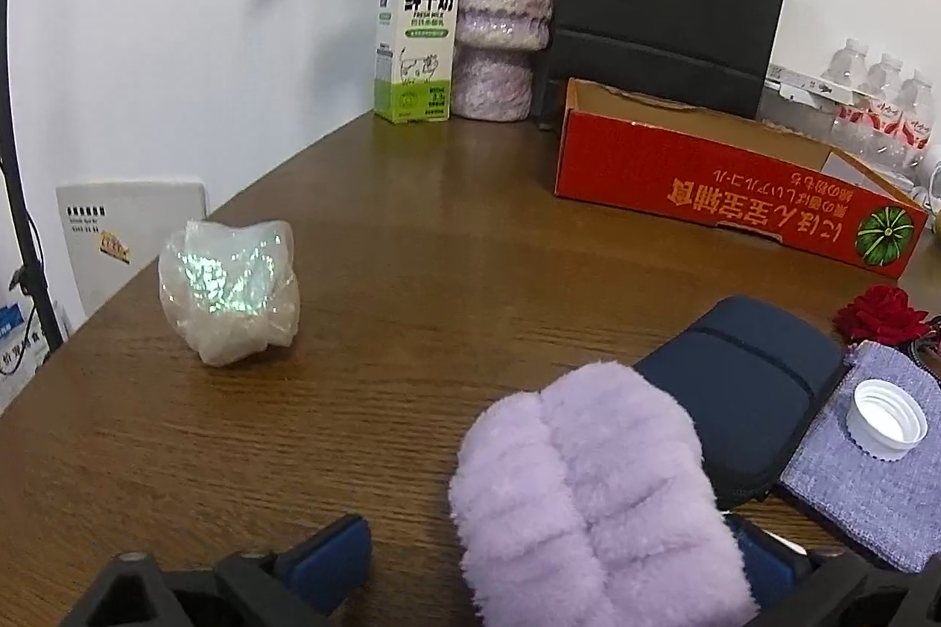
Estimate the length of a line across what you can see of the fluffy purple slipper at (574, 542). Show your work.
True size ≈ 5.5 cm
Opposite edges: (466, 583), (713, 491)
Size in pixels = sqrt((713 - 466)^2 + (583 - 491)^2) = 264 px
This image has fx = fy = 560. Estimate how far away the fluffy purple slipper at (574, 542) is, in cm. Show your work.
Distance from the camera = focal length * true size / size in pixels = 560 * 5.5 / 264 = 11.7 cm
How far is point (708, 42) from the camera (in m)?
0.536
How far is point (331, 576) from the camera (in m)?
0.117
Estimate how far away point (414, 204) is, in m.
0.373
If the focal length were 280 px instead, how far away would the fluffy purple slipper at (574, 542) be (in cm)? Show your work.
Distance from the camera = focal length * true size / size in pixels = 280 * 5.5 / 264 = 5.8 cm
